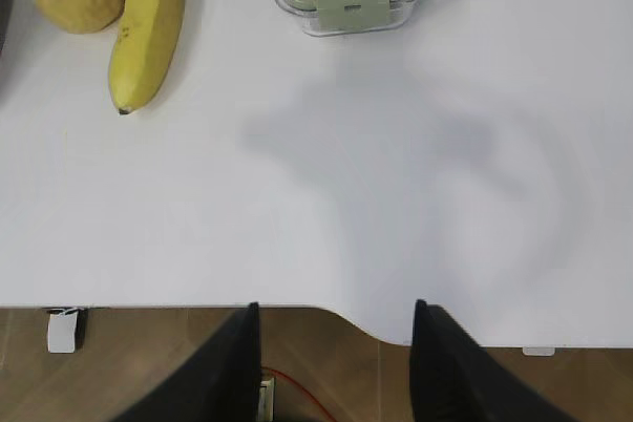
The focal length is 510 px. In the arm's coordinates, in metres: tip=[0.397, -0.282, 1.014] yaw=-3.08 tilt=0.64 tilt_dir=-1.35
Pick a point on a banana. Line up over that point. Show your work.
Banana: at (146, 54)
Going straight down, the gripper lands at: (366, 338)
Offset right in the picture: about -0.146 m
Offset up in the picture: about 0.193 m
Picture right, in the arm's axes = (cos(yaw), sin(yaw)) = (cos(-3.08), sin(-3.08)) = (-0.998, -0.062)
Picture up, in the arm's axes = (-sin(yaw), cos(yaw)) = (0.062, -0.998)
Move = offset right * picture right + offset up * picture up = -0.146 * (-0.998, -0.062) + 0.193 * (0.062, -0.998) = (0.158, -0.184) m
Target = tip + move = (0.397, -0.282) + (0.158, -0.184) = (0.555, -0.466) m
Distance to move = sqrt(0.158^2 + (-0.184)^2) = 0.243 m
Lined up before moving (within 0.02 m)? 0.243 >= 0.02, so no
